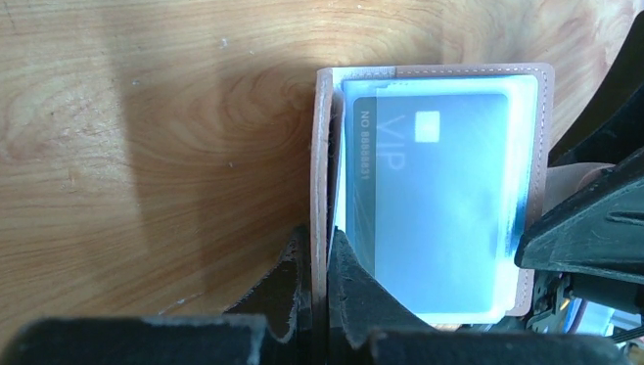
Query: Which lies at the greater depth: pixel (342, 39) or pixel (254, 115)?
[a] pixel (342, 39) [b] pixel (254, 115)
Result: a
Query: Between the silvery grey credit card at (437, 196) and pixel (543, 124), how far is it?
[a] 18 centimetres [b] 9 centimetres [c] 5 centimetres [d] 2 centimetres
Result: c
Query: I want to know how far the silvery grey credit card at (437, 196) is from the camera.
[a] 60 centimetres [b] 16 centimetres [c] 31 centimetres [d] 118 centimetres
Result: b
Query: Which of these is closer to the viewer: pixel (251, 28) or pixel (501, 251)?
[a] pixel (501, 251) [b] pixel (251, 28)
Result: b
Query: If I'm looking through this camera, how far away is pixel (511, 232)?
[a] 16 centimetres [b] 35 centimetres
Result: a
Query: Pixel (543, 124): more than 10 centimetres from the lens or not?
[a] Yes [b] No
Result: a
